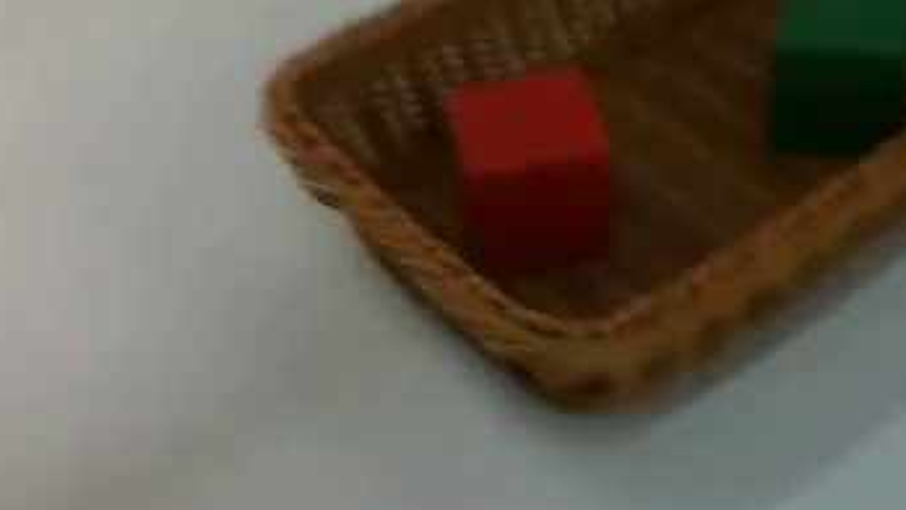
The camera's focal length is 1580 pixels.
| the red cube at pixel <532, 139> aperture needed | 49 mm |
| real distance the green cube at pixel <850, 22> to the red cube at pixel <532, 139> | 129 mm |
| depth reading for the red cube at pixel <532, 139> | 541 mm |
